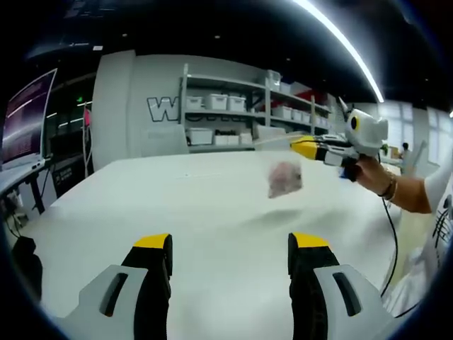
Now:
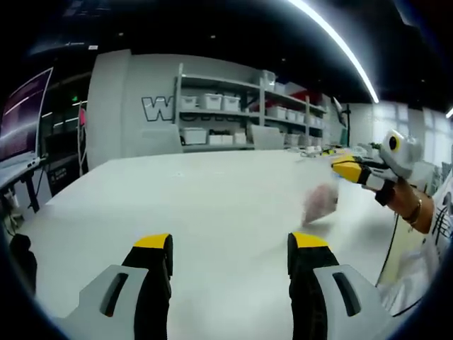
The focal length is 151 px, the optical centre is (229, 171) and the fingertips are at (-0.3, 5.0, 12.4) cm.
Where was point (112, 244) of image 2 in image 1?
[117, 247]
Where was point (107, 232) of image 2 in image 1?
[111, 235]
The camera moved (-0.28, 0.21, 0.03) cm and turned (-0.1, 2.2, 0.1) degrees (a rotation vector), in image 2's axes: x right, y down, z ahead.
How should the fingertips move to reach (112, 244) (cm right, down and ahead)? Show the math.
In image 1: (117, 247)
Lens distortion: too large to triangulate
Estimated depth ≈ 17.5 cm
Right of the camera ≈ -20.0 cm
Down from the camera ≈ 12.5 cm
Offset = (right, down, depth) − fingertips = (-20.0, 12.5, 17.5) − (-0.3, 5.0, 12.4) = (-19.7, 7.5, 5.1) cm
Between the fingers? no
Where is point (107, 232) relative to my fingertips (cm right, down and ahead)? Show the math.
In image 1: (111, 235)
Lens distortion: too large to triangulate
Estimated depth ≈ 19.8 cm
Right of the camera ≈ -23.5 cm
Down from the camera ≈ 11.7 cm
Offset = (right, down, depth) − fingertips = (-23.5, 11.7, 19.8) − (-0.3, 5.0, 12.4) = (-23.2, 6.7, 7.4) cm
Between the fingers? no
